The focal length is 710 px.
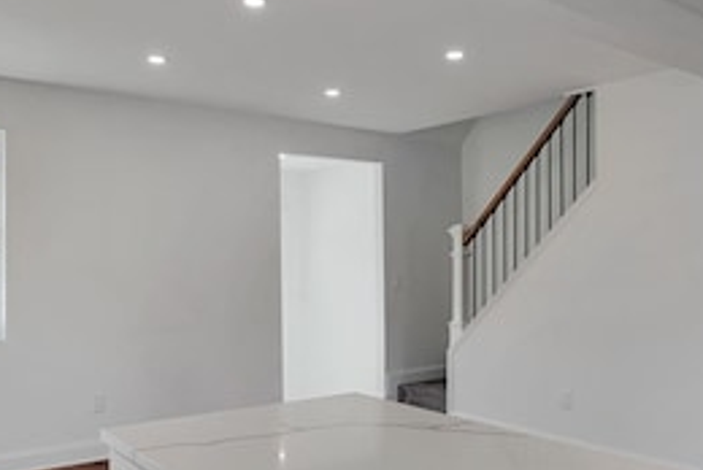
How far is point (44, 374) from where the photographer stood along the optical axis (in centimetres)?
451

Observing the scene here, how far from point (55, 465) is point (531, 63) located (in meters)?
3.84

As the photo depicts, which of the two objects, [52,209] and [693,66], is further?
[52,209]

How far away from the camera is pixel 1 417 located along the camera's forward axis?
14.2 ft

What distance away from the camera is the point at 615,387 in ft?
14.1

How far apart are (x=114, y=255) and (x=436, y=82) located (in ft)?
7.97

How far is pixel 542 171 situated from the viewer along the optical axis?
17.5 ft

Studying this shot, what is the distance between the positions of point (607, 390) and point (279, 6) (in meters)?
2.98

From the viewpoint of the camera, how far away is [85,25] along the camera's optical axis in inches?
133

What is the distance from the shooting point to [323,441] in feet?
6.07

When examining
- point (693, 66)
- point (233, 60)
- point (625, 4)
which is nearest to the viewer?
point (625, 4)

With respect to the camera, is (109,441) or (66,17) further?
(66,17)

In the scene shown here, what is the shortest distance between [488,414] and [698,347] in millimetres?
1624

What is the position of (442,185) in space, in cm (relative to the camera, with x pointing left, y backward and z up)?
(-87, -684, 47)

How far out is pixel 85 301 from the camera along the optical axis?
4.68 m

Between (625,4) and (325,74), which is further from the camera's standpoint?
(325,74)

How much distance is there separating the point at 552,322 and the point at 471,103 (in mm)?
1629

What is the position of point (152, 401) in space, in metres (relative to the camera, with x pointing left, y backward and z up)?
(1.39, -4.94, -1.17)

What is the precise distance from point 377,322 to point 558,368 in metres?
2.18

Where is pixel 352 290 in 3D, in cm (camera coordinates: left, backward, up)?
(-1, -685, -54)

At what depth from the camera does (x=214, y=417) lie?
6.99 feet

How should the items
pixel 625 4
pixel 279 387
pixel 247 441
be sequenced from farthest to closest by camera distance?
pixel 279 387 > pixel 625 4 > pixel 247 441

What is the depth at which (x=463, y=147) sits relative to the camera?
7001 millimetres
